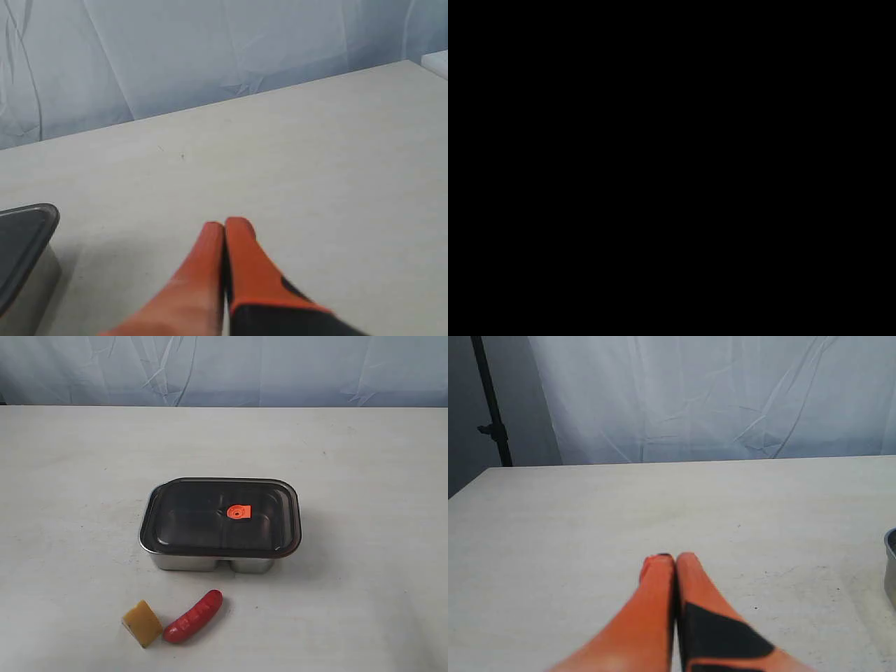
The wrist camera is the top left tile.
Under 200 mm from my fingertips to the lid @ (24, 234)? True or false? false
